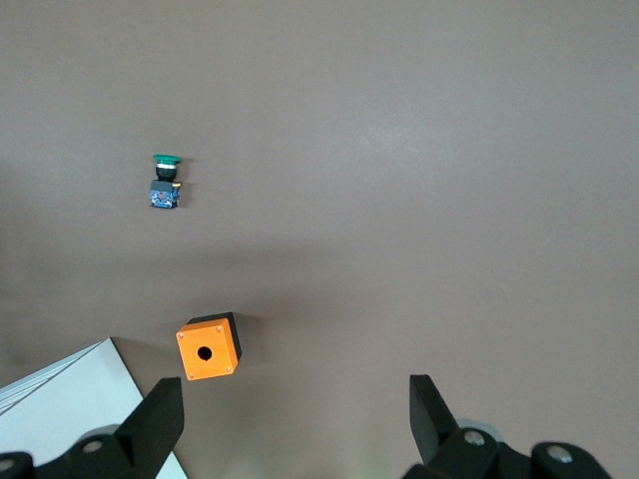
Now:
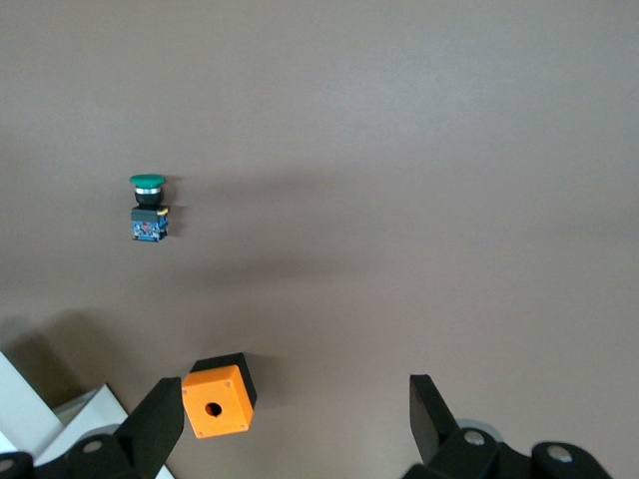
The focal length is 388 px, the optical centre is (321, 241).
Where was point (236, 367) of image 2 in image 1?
[226, 320]
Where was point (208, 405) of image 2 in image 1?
[200, 349]
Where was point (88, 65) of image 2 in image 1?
[130, 67]
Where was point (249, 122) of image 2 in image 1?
[251, 117]
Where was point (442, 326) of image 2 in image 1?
[400, 293]
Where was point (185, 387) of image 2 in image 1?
[182, 331]
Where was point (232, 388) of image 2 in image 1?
[222, 333]
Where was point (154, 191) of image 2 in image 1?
[172, 166]
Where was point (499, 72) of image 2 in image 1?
[443, 90]
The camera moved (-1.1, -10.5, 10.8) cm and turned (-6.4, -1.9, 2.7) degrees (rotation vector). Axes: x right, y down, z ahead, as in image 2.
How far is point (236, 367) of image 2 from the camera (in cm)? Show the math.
Match in image 1: (226, 320)
Lens distortion: small
Without the rotation = (226, 320) rotated by (6.4, 1.9, -2.7) degrees = (244, 279)
Parallax in y = 279 - 367 = -88 px
Pixels from centre = 279 - 241 = 38 px
Depth = (focal length · move down - pixels from centre · move ahead) / parallax = (388 · (-10.5) - 38 · 10.8) / (-88) = (-4074 - 410.4) / (-88) = -4484.4 / (-88) = 51.0 cm
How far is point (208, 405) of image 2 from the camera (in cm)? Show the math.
Match in image 1: (200, 349)
Lens distortion: small
Without the rotation = (200, 349) rotated by (6.4, 1.9, -2.7) degrees = (221, 308)
Parallax in y = 308 - 405 = -97 px
Pixels from centre = 308 - 241 = 67 px
Depth = (focal length · move down - pixels from centre · move ahead) / parallax = (388 · (-10.5) - 67 · 10.8) / (-97) = (-4074 - 723.6) / (-97) = -4797.6 / (-97) = 49.5 cm
